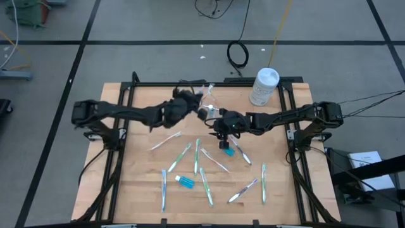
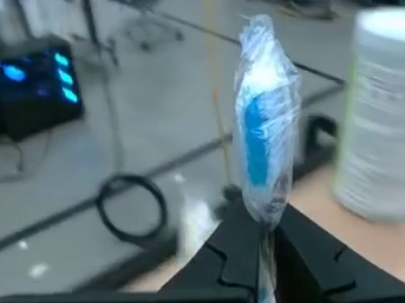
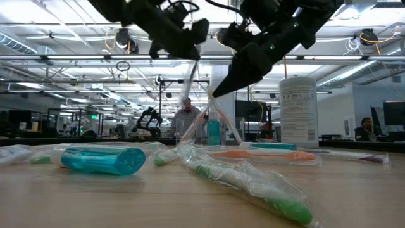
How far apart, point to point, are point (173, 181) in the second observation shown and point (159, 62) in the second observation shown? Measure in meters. 1.55 m
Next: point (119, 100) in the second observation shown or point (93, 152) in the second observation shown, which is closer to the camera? Point (93, 152) in the second observation shown
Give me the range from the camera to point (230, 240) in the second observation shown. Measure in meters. 0.08 m
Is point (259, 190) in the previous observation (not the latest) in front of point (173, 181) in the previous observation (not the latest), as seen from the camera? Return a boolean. True
